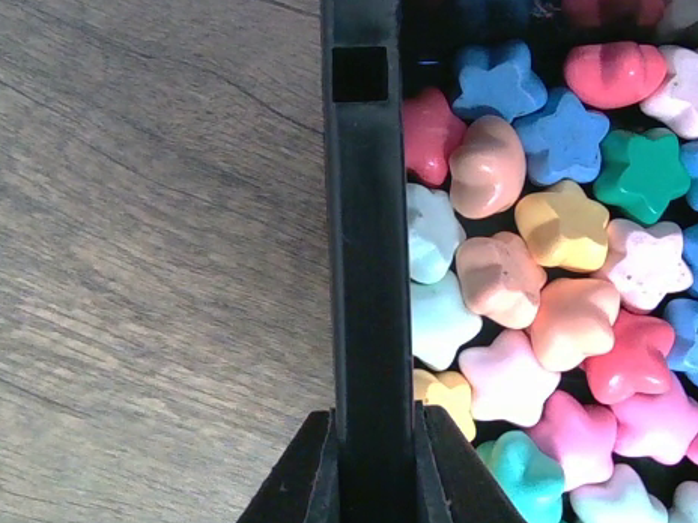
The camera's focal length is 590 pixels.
Tell me which of the point at (190,274) and the black tray near (366,164) is more distant from the lens. Tell me briefly. -> It would be the point at (190,274).
If I'm looking through this camera, how far away is the brown wood-grained counter near (83,239)? Tell me briefly. -> It's 15.0 centimeters away.
Of the two, the point at (72,289) and the candies near (594,239), which is closest to the camera? Tell me briefly. -> The candies near (594,239) is nearer the lens.
What's the z-distance of the point at (45,304) from the camera? Tell me briefly. -> It's roughly 15.1 centimeters from the lens.
The point at (492,259) is how far from the camera? Tell me briefly. -> It's 13.1 centimeters away.
